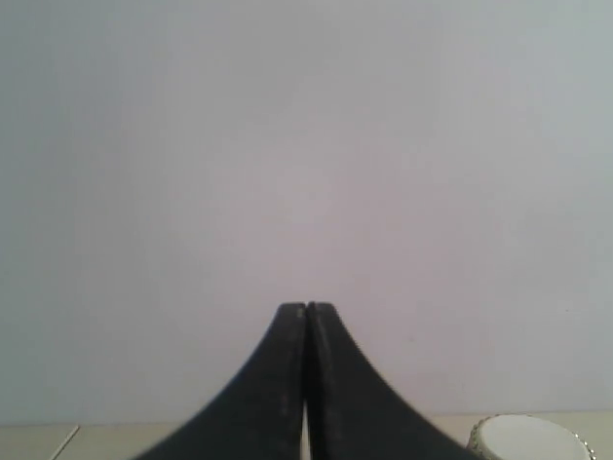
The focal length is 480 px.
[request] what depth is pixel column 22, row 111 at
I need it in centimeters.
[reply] Around 66.6 centimeters.
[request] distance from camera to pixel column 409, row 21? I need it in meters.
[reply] Around 0.639 meters.
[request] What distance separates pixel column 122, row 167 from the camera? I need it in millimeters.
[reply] Around 685 millimeters.
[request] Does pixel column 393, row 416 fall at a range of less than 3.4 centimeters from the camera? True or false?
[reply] False.
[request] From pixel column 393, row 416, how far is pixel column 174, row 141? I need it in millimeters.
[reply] Around 654 millimeters.
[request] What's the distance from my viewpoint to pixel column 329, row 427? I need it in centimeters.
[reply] Around 7.0 centimeters.
